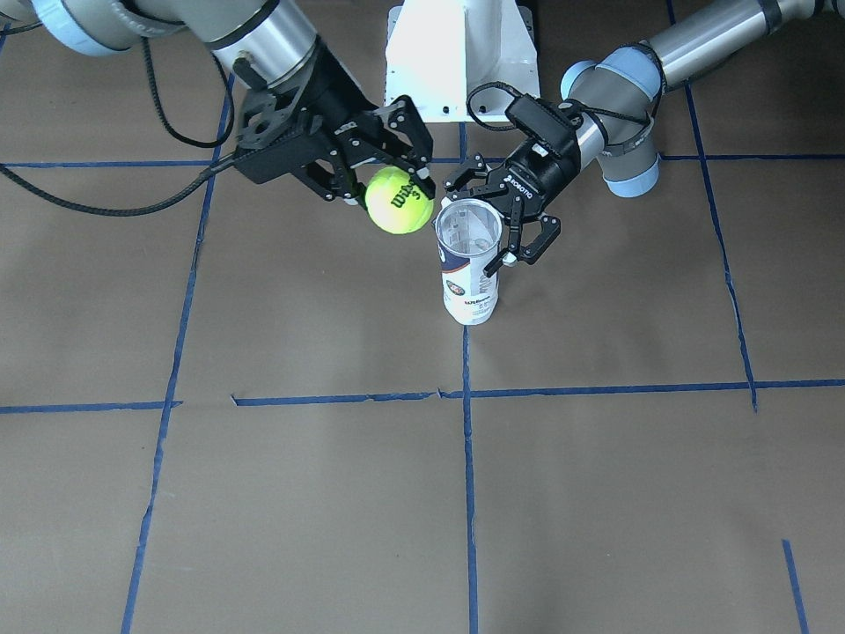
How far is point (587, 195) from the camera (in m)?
0.978
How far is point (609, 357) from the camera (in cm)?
86.9
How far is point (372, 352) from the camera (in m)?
0.855
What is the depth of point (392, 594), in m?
0.729
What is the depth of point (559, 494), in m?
0.787
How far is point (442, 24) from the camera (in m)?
0.941
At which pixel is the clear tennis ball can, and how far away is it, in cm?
(468, 232), 77.2 cm
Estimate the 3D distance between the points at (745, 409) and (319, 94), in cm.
67.0
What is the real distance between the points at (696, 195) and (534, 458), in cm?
50.6
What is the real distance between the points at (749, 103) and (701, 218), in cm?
26.9
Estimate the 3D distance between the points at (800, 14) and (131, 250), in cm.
102.2
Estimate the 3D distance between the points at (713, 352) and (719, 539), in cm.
25.6
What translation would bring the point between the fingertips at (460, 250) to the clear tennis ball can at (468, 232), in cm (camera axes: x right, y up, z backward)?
0.6, 3.0, -5.2
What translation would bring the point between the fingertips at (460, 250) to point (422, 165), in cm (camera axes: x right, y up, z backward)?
-2.8, 6.8, 12.6
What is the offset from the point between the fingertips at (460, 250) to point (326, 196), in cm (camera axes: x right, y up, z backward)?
-12.6, 4.1, 11.0
